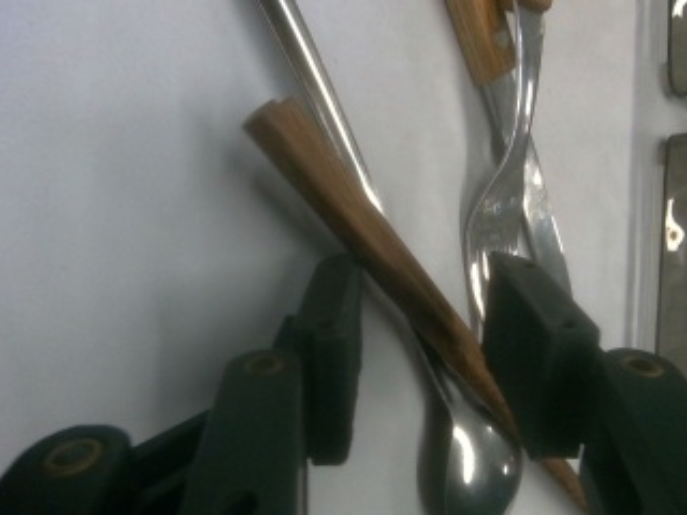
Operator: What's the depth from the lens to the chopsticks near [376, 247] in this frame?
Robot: 9.3 centimeters
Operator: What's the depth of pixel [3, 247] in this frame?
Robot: 7.8 centimeters
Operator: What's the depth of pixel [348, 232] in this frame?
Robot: 9.2 centimeters
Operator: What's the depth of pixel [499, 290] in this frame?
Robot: 8.8 centimeters
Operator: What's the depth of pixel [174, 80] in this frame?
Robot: 9.1 centimeters
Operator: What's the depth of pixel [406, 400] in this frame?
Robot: 12.4 centimeters
